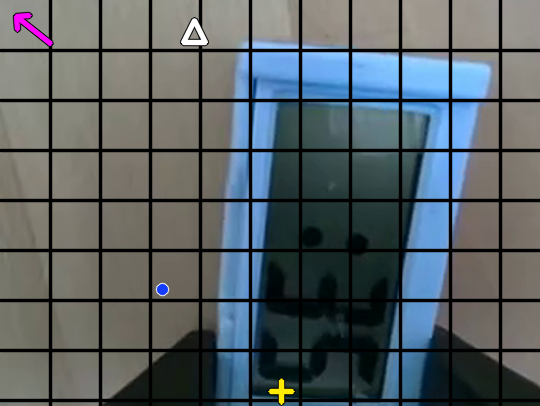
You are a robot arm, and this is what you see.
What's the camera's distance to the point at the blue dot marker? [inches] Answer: 4.0 in
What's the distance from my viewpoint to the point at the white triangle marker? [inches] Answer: 3.7 in
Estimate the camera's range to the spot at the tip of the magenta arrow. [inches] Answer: 3.6 in
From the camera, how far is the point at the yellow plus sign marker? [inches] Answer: 3.8 in
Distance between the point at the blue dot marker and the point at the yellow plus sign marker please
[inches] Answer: 1.0 in
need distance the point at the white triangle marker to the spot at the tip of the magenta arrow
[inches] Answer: 1.0 in
